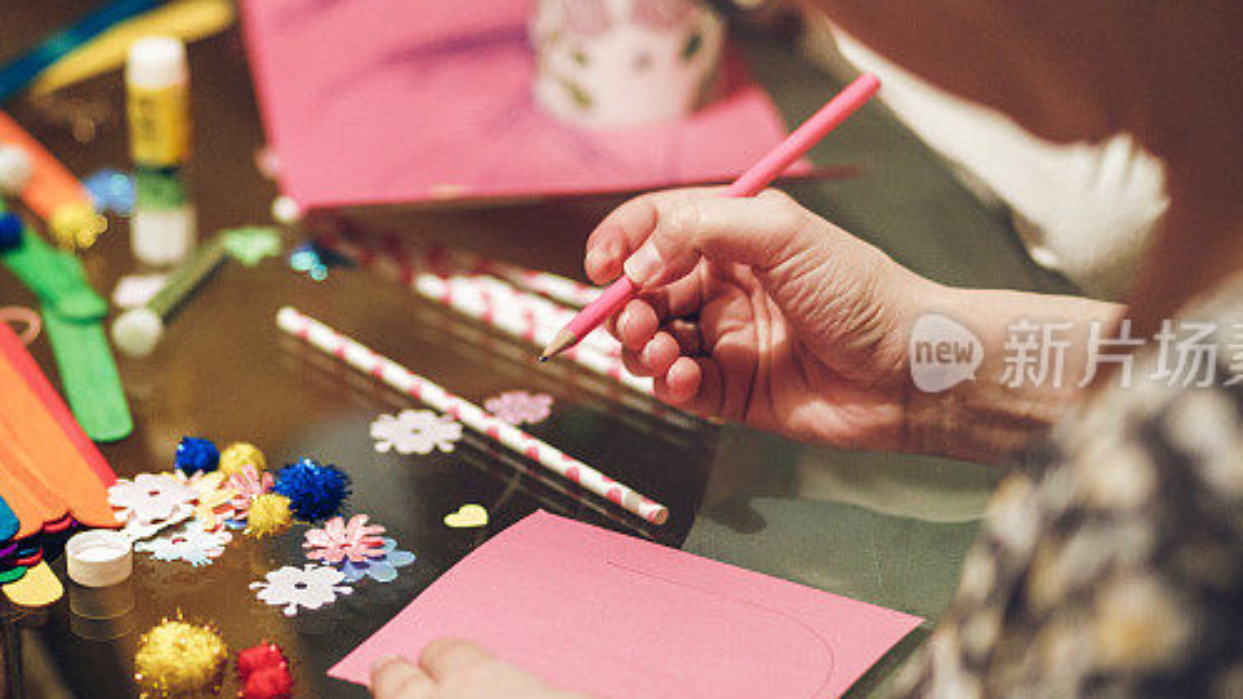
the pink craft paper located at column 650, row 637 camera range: 1.010 m
